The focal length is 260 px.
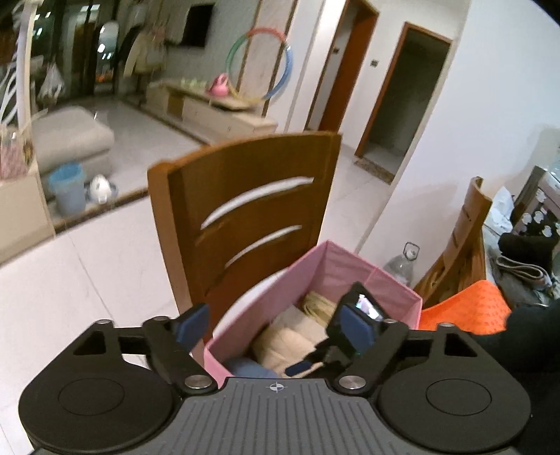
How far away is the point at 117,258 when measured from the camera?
118.5 centimetres

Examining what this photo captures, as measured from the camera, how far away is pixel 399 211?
128.1 cm

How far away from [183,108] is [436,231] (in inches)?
115.89

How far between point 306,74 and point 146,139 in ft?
5.62

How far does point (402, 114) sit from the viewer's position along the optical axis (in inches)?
121.19

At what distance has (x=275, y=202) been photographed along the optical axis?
49.5 centimetres

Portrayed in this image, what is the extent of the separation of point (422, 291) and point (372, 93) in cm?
284.7

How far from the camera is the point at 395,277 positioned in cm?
126.2

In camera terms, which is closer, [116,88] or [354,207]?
[354,207]

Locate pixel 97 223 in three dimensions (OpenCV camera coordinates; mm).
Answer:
(-1090, -122, 1315)

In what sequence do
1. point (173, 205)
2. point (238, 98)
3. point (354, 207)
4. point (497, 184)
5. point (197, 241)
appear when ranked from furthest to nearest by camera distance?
1. point (238, 98)
2. point (354, 207)
3. point (497, 184)
4. point (197, 241)
5. point (173, 205)

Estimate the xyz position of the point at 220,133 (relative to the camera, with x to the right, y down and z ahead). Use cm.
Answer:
(-58.4, -114.1, 250.4)

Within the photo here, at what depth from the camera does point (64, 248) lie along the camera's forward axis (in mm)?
1104

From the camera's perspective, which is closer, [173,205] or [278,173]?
[173,205]

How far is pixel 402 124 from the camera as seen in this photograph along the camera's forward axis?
3.16 m

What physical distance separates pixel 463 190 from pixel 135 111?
3.86 m

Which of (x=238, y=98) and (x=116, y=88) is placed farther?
(x=116, y=88)

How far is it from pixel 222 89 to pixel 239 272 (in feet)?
8.27

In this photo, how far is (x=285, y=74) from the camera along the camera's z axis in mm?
2112

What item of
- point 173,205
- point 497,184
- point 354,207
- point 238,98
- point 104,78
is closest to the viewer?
point 173,205

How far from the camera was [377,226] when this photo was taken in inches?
55.31

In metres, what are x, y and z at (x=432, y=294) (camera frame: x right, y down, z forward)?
(0.577, 0.190, 0.834)

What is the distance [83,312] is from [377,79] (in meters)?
3.66
